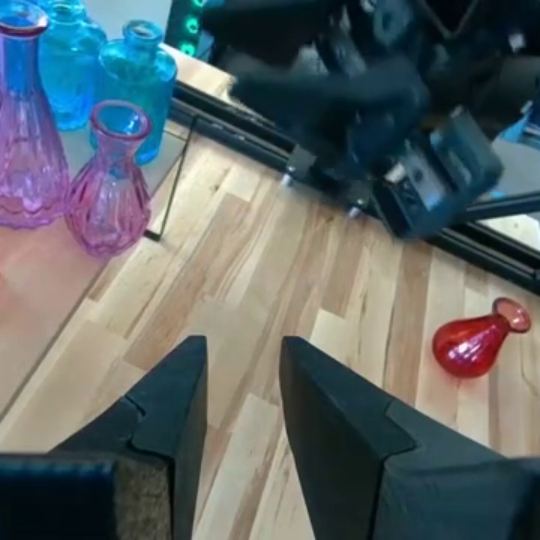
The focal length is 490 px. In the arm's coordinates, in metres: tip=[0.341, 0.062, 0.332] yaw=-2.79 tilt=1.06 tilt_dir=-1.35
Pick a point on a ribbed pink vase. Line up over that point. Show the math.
Ribbed pink vase: at (107, 204)
Going straight down, the gripper lands: below the picture
Gap right in the picture ≈ -0.046 m
Gap up in the picture ≈ 0.197 m
Picture right, in the arm's axes = (cos(yaw), sin(yaw)) = (cos(-2.79), sin(-2.79)) = (-0.939, -0.344)
Picture up, in the arm's axes = (-sin(yaw), cos(yaw)) = (0.344, -0.939)
Move = gap right × picture right + gap up × picture up = -0.046 × (-0.939, -0.344) + 0.197 × (0.344, -0.939) = (0.111, -0.169) m
Goal = tip + move = (0.341, 0.062) + (0.111, -0.169) = (0.452, -0.107) m
Distance to move = √(0.111² + (-0.169)²) = 0.202 m
Lined up before moving (within 0.02 m)? 0.202 ≥ 0.02, so no
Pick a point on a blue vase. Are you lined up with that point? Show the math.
Blue vase: at (137, 66)
Going straight down, the gripper lands: below the picture
Gap right in the picture ≈ -0.041 m
Gap up in the picture ≈ 0.300 m
Picture right, in the arm's axes = (cos(yaw), sin(yaw)) = (cos(-2.79), sin(-2.79)) = (-0.939, -0.344)
Picture up, in the arm's axes = (-sin(yaw), cos(yaw)) = (0.344, -0.939)
Move = gap right × picture right + gap up × picture up = -0.041 × (-0.939, -0.344) + 0.300 × (0.344, -0.939) = (0.142, -0.268) m
Goal = tip + move = (0.341, 0.062) + (0.142, -0.268) = (0.483, -0.206) m
Distance to move = √(0.142² + (-0.268)²) = 0.303 m
Lined up (within 0.02 m)? 0.303 ≥ 0.02, so no
